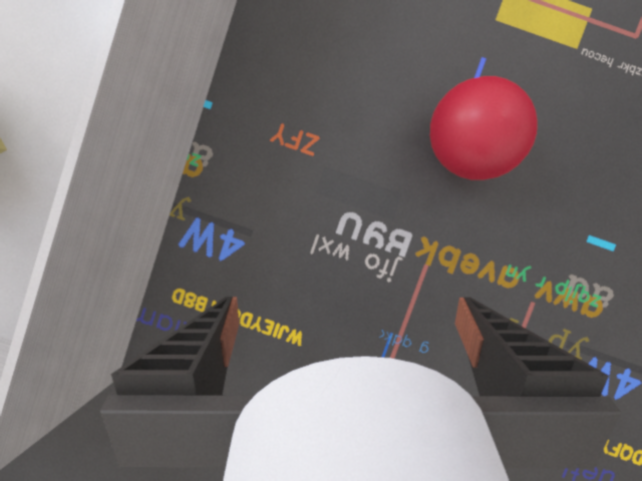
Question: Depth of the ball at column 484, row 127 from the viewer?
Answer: Roughly 16.7 centimetres from the viewpoint.

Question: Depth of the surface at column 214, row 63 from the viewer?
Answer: Roughly 20.5 centimetres from the viewpoint.

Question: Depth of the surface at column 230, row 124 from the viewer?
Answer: Roughly 21.0 centimetres from the viewpoint.

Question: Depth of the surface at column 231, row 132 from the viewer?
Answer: Roughly 21.0 centimetres from the viewpoint.

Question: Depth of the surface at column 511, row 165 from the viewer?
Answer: Roughly 17.8 centimetres from the viewpoint.

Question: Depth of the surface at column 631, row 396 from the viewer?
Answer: Roughly 21.5 centimetres from the viewpoint.

